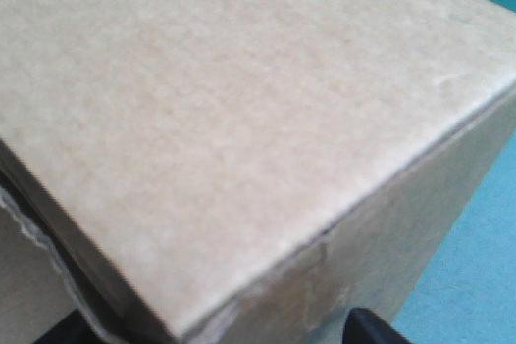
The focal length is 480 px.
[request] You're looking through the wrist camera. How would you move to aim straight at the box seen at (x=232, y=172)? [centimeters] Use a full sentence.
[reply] The gripper is lined up with the box seen at (x=232, y=172) once it moves 0.1 centimeters right and 5.1 centimeters up.
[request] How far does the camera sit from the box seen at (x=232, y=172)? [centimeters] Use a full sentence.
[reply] The box seen at (x=232, y=172) lies at roughly 8.2 centimeters from the camera.
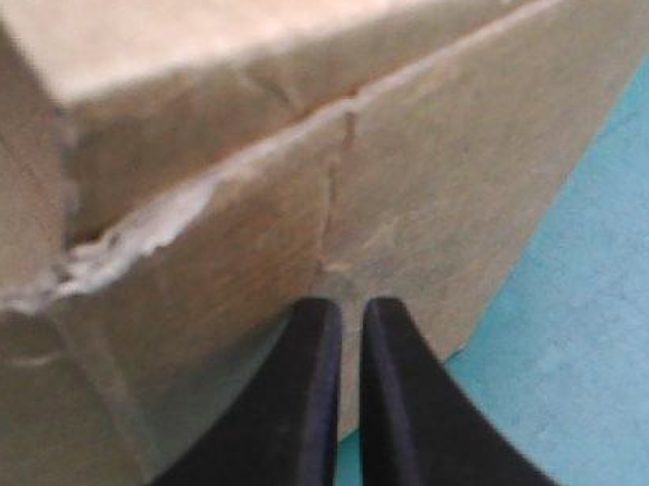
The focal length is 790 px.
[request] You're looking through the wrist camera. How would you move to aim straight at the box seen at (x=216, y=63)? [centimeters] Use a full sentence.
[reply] The gripper is lined up with the box once it moves 1.4 centimeters left and 5.3 centimeters up.
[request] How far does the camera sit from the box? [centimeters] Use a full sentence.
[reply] The box lies at roughly 7.9 centimeters from the camera.
